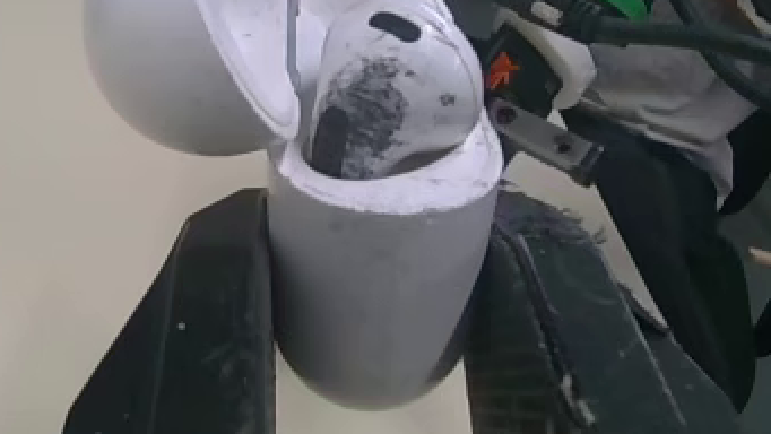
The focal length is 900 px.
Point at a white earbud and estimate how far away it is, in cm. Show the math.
Pixel: (399, 84)
Edge pixels: (320, 81), (481, 101)
Size in the image = sqrt((481 - 320)**2 + (101 - 81)**2) = 162 px
True size ~ 1.3 cm
Distance from the camera = focal length * true size / size in the image = 900 * 1.3 / 162 = 7.2 cm
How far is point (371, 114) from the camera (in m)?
0.072
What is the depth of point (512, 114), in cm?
27.4
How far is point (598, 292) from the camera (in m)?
0.070
